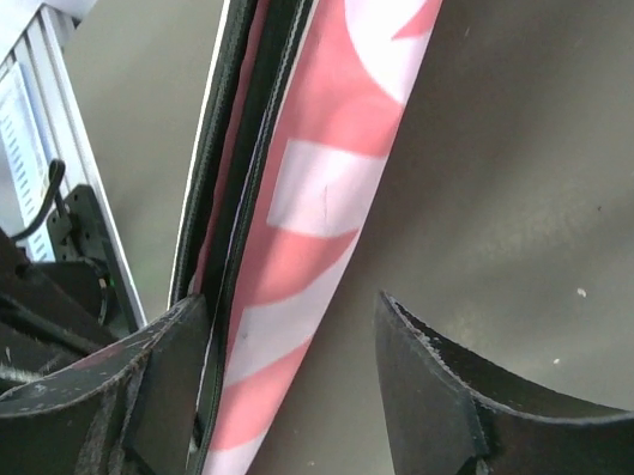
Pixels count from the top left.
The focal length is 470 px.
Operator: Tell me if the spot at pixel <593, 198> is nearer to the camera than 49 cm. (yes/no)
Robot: Yes
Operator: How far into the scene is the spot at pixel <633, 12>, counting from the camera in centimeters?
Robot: 20.9 cm
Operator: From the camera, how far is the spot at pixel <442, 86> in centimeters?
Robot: 25.3 cm
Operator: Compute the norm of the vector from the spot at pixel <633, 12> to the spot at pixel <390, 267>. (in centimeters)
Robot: 16.2 cm
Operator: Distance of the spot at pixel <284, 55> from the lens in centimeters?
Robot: 11.1 cm
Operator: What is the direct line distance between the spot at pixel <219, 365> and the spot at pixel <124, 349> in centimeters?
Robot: 5.5 cm
